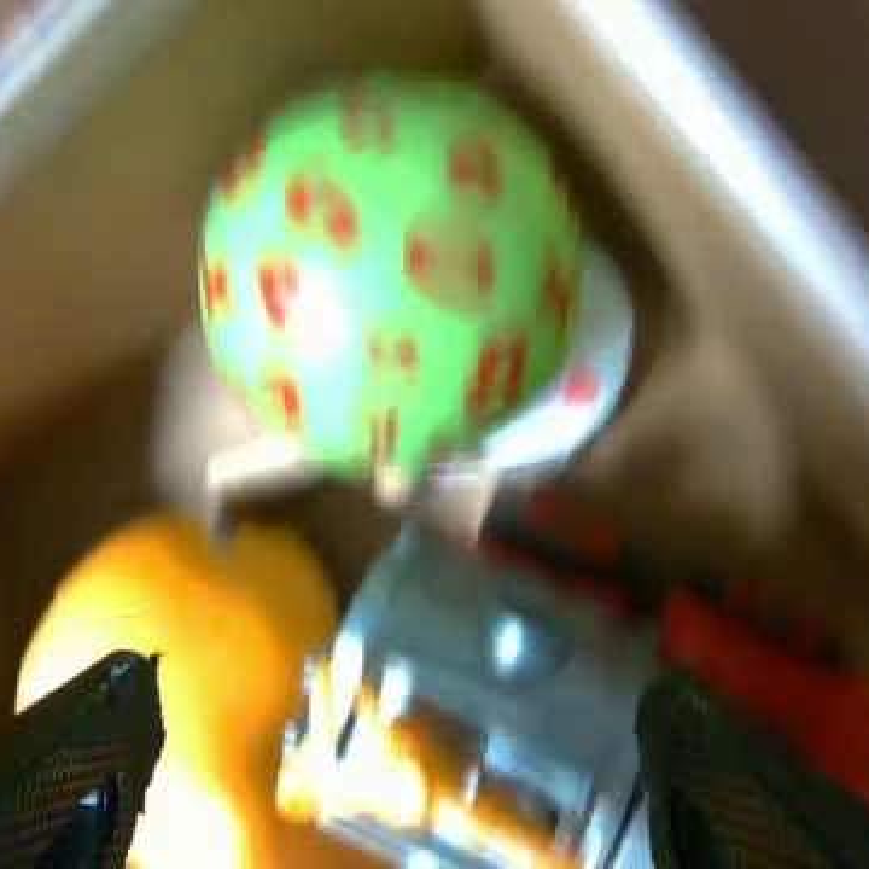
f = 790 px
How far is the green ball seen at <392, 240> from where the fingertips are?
I estimate 68 millimeters.
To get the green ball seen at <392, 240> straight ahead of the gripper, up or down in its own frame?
The gripper should go up.
